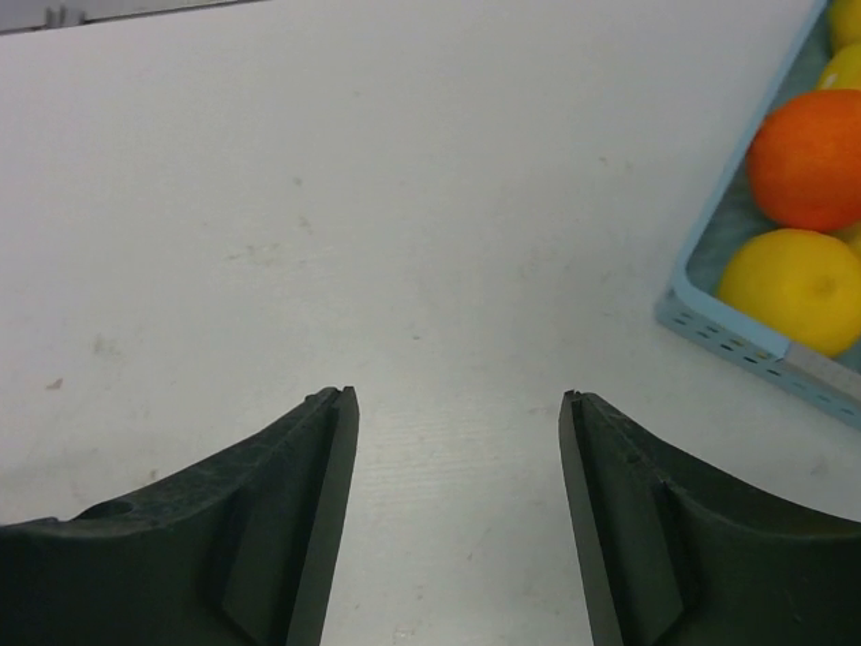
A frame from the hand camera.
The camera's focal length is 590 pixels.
In image terms, the vertical direction the lemon near (x=796, y=279) must move to reach the blue basket near (x=835, y=383) is down.
To sit at the horizontal centre of the frame, the lemon near (x=796, y=279) should move left.
Direction to move the gripper sideways, toward the orange near (x=827, y=157): right.
Horizontal side of the fingertips where the blue basket near (x=835, y=383) appears: right
